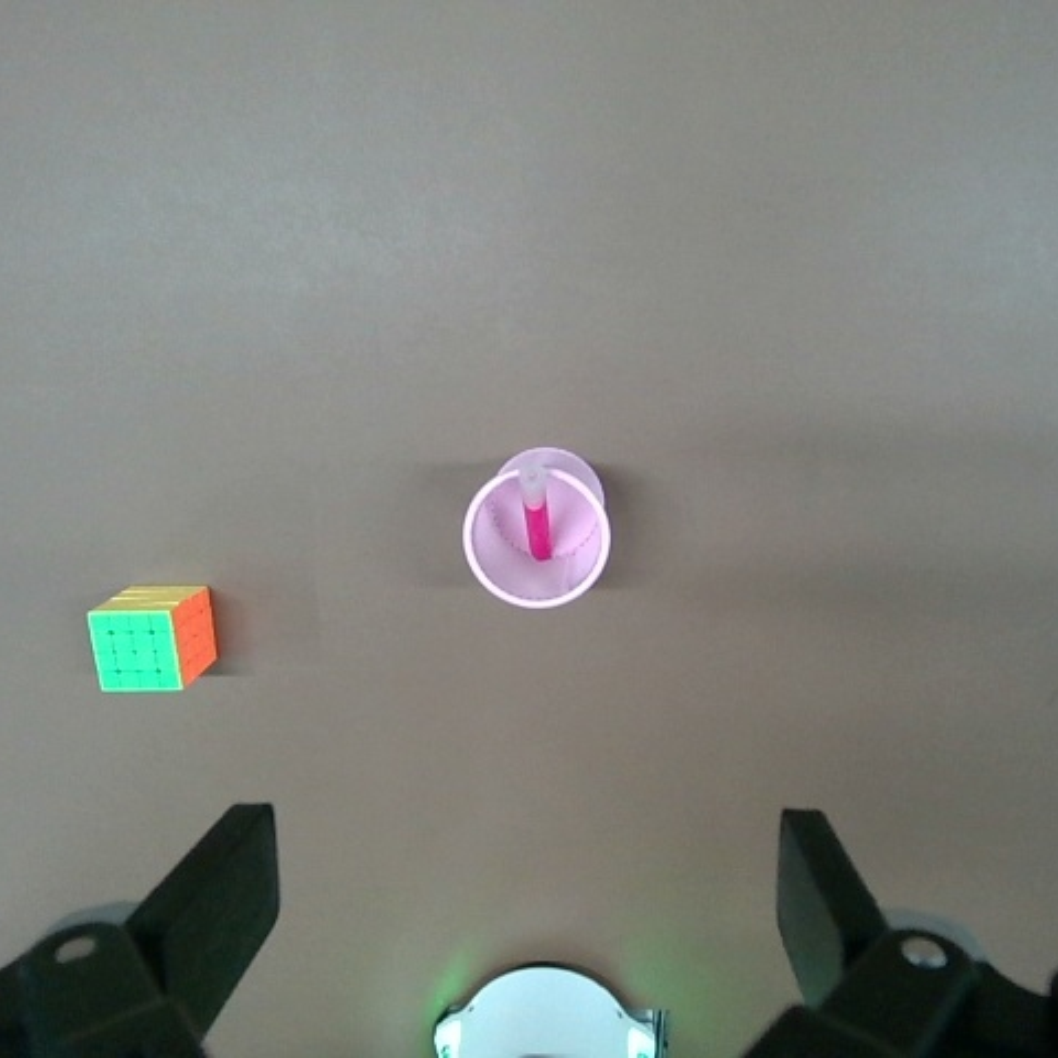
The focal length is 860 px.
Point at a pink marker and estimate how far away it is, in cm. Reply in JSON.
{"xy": [534, 474], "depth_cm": 50.4}
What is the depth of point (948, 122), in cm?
55.0
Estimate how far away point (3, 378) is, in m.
0.603
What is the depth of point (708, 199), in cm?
56.5
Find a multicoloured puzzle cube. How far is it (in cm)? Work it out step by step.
Pixel: (150, 638)
Endpoints: (153, 587), (153, 691)
Size in pixels = 691 − 587 = 104 px
Real size ≈ 7.5 cm
Depth = focal length × real size / size in pixels = 860 × 7.5 / 104 = 62.0 cm
